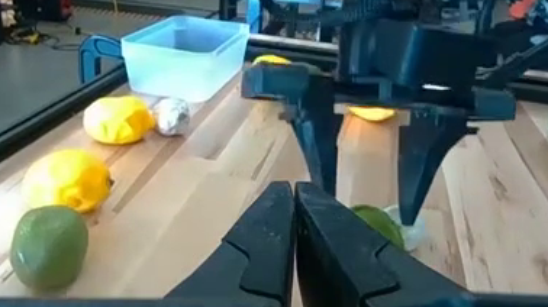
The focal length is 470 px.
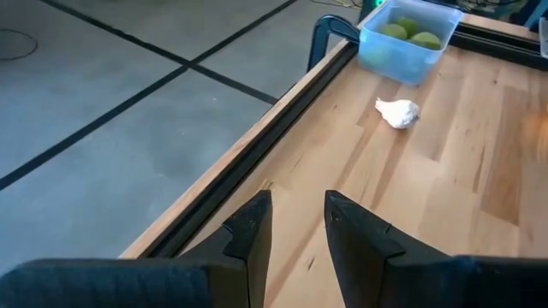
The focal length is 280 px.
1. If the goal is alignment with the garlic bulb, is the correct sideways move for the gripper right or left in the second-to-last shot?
left
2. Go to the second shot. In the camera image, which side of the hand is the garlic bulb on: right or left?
right
